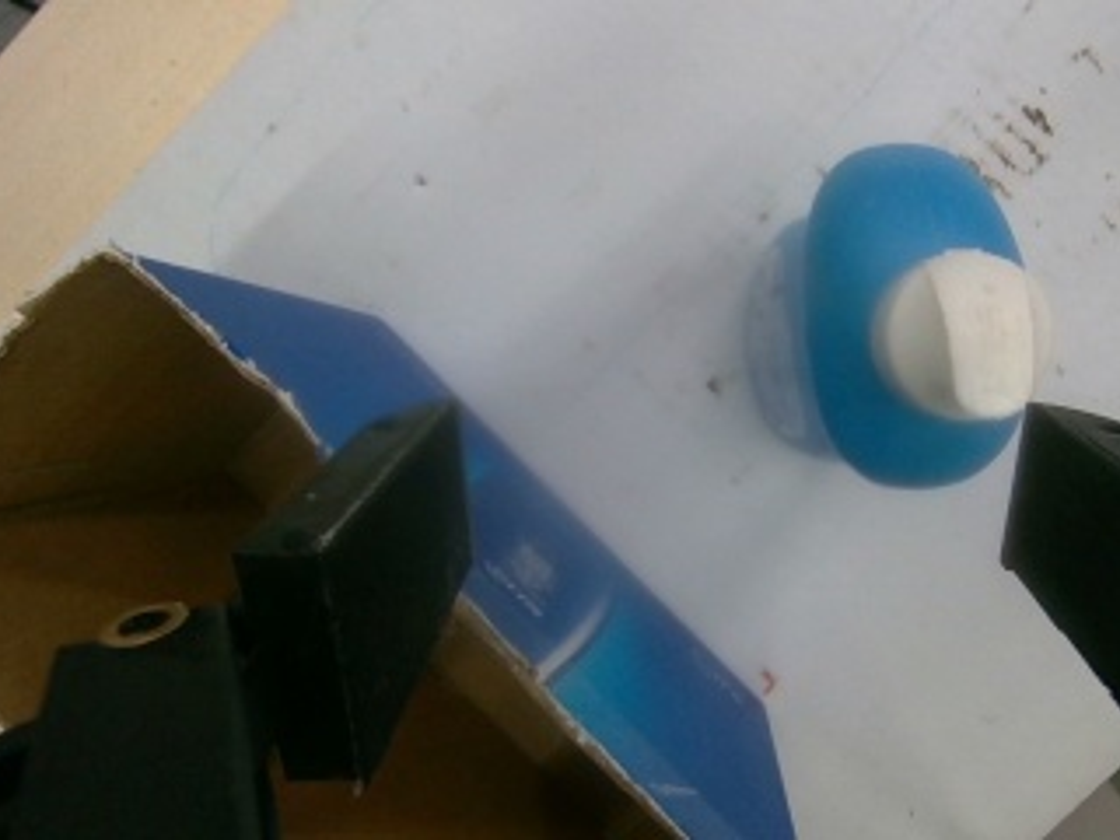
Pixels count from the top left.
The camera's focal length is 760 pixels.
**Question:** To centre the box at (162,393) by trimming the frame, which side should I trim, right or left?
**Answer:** right

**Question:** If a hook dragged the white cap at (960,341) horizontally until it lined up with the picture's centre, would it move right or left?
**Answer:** left

